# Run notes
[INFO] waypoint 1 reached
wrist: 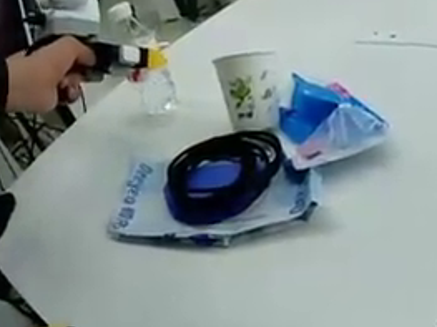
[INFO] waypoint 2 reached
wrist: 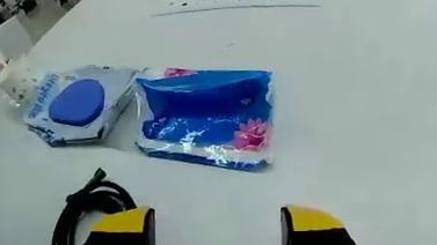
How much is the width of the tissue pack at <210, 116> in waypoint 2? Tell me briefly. Best guess: 0.080 metres.
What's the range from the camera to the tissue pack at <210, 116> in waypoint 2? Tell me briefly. It's roughly 0.220 metres from the lens.
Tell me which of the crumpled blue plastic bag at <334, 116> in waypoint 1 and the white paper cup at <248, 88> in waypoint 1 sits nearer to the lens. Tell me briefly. That's the crumpled blue plastic bag.
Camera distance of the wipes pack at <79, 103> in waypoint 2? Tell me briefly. Somewhere near 0.285 metres.
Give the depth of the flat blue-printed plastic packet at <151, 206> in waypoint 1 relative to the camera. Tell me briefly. Close to 0.347 metres.
